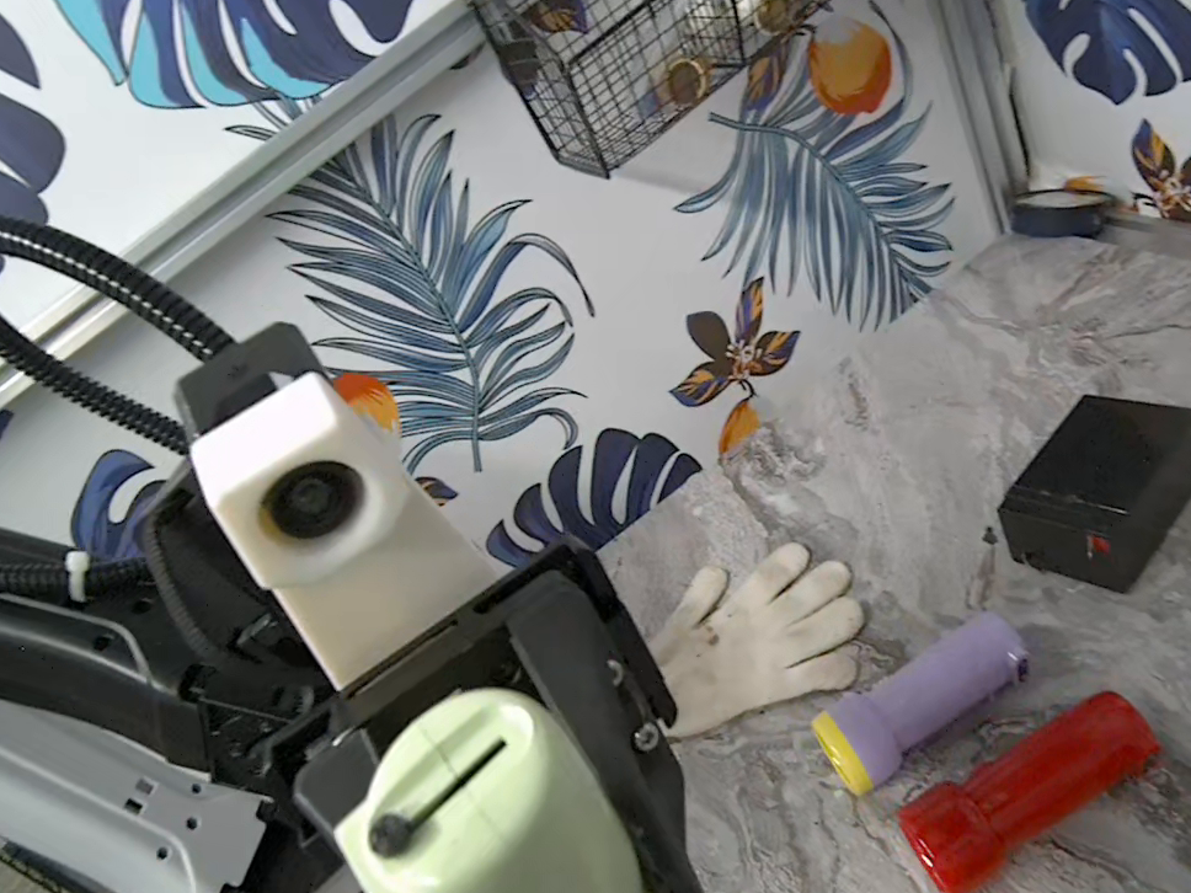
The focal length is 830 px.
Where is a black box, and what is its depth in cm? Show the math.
Location: (1091, 503)
Opposite edges: (1049, 571), (1157, 405)
Apparent span = √((1157 − 1049)² + (571 − 405)²) = 198 px
Physical span ≈ 11.0 cm
Distance from the camera = focal length × physical span / apparent span = 830 × 11.0 / 198 = 46.1 cm
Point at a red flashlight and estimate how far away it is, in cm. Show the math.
Location: (968, 822)
Opposite edges: (922, 861), (1134, 707)
Apparent span = √((1134 − 922)² + (861 − 707)²) = 262 px
Physical span ≈ 12.2 cm
Distance from the camera = focal length × physical span / apparent span = 830 × 12.2 / 262 = 38.6 cm
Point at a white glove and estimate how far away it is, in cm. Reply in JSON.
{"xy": [747, 652], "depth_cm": 58.3}
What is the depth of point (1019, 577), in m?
0.516
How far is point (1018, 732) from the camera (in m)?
0.449
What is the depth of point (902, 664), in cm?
51.6
